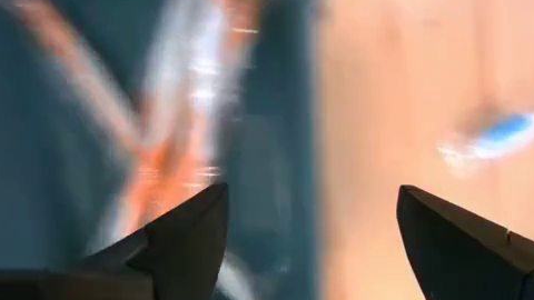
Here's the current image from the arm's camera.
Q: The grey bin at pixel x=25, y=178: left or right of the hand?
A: left
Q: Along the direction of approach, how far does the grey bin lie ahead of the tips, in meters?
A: 0.052 metres
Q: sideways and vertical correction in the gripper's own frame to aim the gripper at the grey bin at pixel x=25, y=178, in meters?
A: 0.128 metres left and 0.020 metres down
